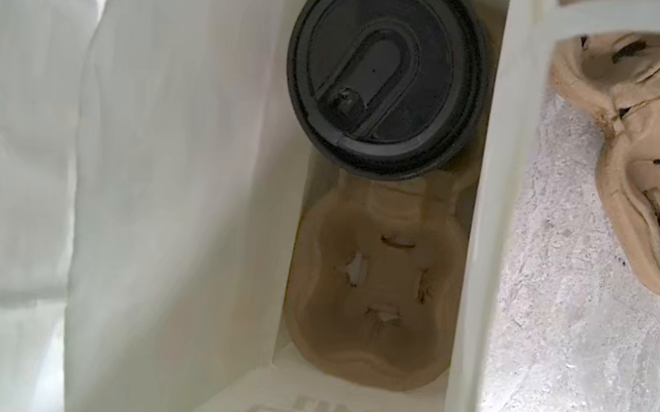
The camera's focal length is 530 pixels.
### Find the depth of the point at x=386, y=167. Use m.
0.227 m.

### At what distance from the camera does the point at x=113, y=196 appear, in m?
0.180 m.

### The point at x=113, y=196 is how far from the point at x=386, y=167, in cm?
9.9 cm.

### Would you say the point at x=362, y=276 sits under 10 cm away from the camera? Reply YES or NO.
NO.

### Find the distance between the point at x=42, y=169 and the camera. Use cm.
15.8 cm.

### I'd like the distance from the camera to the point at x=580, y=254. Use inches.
12.7 in.

